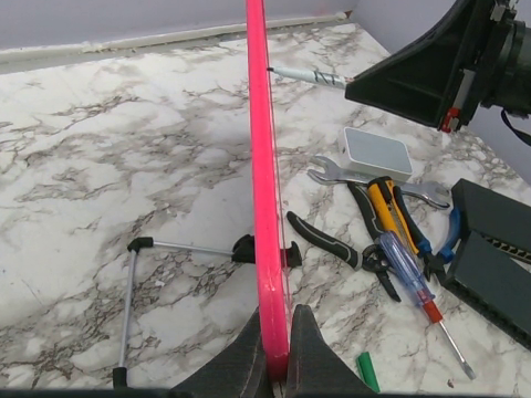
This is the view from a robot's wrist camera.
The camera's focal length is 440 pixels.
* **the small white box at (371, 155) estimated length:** 106 millimetres
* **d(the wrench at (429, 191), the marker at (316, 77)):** 323 millimetres
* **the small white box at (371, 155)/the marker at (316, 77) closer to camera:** the marker
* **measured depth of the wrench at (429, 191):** 632 millimetres
